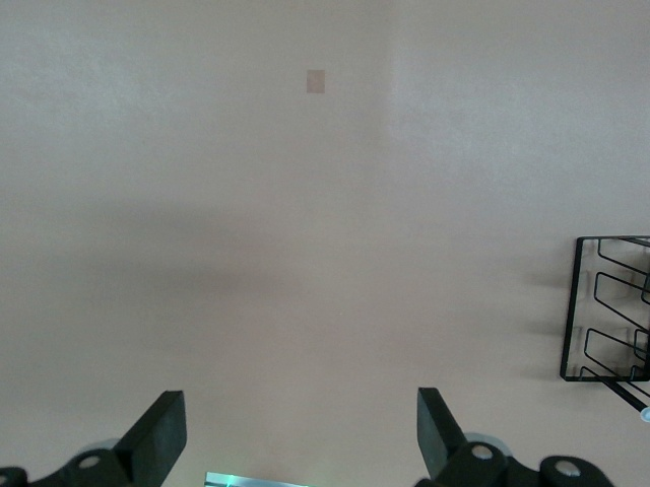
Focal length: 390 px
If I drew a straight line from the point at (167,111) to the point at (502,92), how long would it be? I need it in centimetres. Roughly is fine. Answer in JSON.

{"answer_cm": 45}

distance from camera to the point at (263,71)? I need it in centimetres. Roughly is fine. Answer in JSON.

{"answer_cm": 52}

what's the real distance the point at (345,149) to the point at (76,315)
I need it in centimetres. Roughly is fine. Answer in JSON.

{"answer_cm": 48}

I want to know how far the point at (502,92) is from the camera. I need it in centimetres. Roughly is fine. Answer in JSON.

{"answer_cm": 52}

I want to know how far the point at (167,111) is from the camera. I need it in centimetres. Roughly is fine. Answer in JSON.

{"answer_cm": 53}

